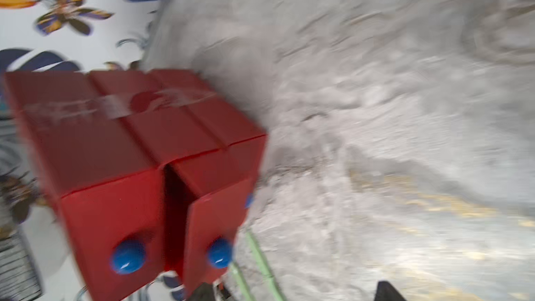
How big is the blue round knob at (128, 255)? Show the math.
Physical size ≈ 3.2 cm
Edges: (128, 240), (128, 273)
Size in the image = 273 − 240 = 33 px
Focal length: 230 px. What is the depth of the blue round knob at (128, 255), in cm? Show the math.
Distance from the camera = focal length × physical size ÷ size in the image = 230 × 3.2 ÷ 33 = 22.3 cm
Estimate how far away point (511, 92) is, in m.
0.17
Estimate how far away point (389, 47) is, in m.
0.21
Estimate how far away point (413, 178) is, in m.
0.22
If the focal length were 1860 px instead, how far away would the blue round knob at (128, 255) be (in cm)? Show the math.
Distance from the camera = focal length × physical size ÷ size in the image = 1860 × 3.2 ÷ 33 = 180.4 cm
